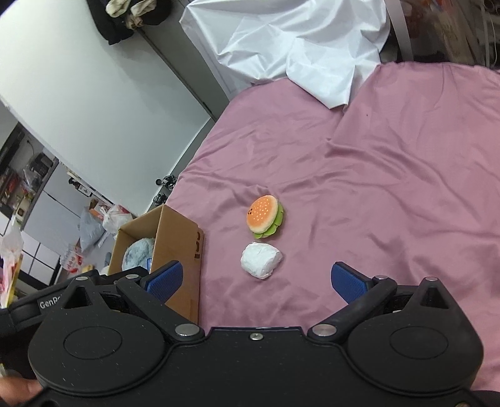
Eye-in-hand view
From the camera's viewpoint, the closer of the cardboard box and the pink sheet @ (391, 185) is the pink sheet.
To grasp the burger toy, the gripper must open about 53 millimetres.
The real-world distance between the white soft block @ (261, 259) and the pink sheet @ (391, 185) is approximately 185 millimetres.
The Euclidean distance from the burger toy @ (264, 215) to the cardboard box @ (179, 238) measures 135 millimetres.
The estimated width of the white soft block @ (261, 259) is 45 millimetres.
